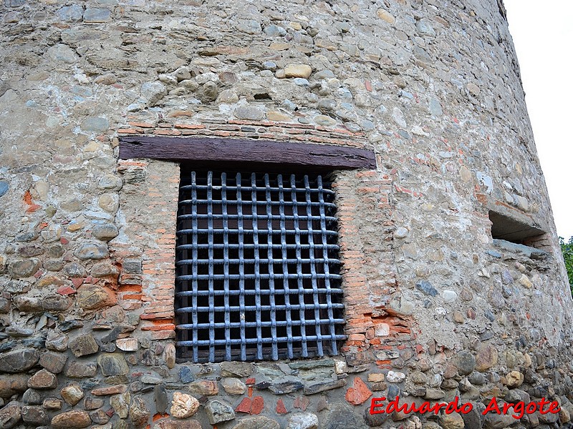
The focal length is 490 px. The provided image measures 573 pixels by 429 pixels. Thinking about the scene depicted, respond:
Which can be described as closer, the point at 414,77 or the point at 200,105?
the point at 200,105

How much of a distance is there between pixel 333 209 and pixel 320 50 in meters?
1.32

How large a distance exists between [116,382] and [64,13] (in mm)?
2661

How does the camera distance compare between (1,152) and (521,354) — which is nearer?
(1,152)

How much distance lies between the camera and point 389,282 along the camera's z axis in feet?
11.2

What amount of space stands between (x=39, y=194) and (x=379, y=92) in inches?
104

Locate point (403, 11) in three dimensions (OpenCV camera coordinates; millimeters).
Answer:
(1073, -1860, 4445)

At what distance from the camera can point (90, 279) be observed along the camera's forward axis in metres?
2.94

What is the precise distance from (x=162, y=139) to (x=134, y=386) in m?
1.59

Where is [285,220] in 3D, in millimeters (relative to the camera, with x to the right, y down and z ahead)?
(-8, 43, 3398)

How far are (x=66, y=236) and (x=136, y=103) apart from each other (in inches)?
40.8

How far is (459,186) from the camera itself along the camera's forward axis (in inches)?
160

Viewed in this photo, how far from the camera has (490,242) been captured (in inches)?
160

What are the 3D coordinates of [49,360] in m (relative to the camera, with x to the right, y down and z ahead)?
(-1.35, 0.83, 2.76)

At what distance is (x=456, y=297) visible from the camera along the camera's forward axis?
3.64 meters

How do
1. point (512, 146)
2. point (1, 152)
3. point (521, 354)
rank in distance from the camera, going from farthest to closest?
point (512, 146) → point (521, 354) → point (1, 152)

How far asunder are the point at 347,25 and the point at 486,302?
2528mm

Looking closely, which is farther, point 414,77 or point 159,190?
point 414,77

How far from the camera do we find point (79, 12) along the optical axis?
11.8ft

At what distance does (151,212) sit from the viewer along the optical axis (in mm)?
3137

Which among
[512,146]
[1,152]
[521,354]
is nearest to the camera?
[1,152]

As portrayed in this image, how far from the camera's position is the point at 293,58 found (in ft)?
12.3

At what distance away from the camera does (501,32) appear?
5582mm
